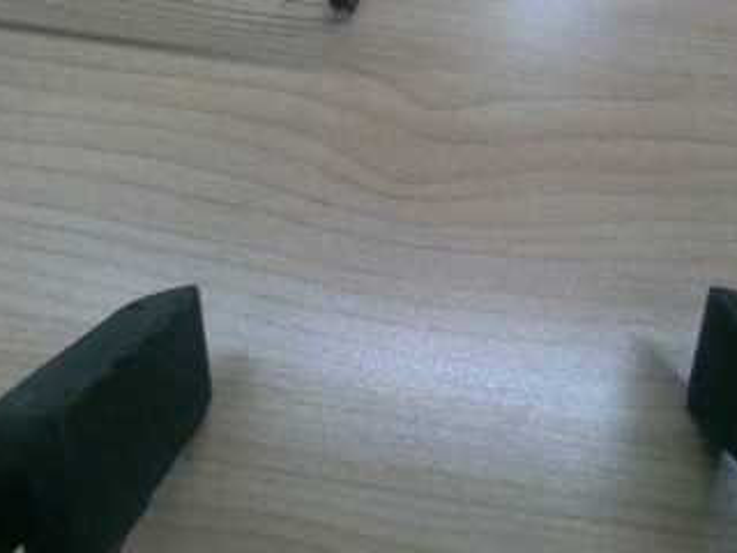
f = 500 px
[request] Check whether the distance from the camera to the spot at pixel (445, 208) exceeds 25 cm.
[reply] nope
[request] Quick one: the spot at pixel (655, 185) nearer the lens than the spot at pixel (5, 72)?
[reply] yep
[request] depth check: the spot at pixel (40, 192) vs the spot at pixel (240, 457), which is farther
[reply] Of the two, the spot at pixel (40, 192) and the spot at pixel (240, 457), the farther is the spot at pixel (40, 192).
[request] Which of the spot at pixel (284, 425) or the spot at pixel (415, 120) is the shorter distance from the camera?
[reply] Between the spot at pixel (284, 425) and the spot at pixel (415, 120), the one closer to the camera is the spot at pixel (284, 425).
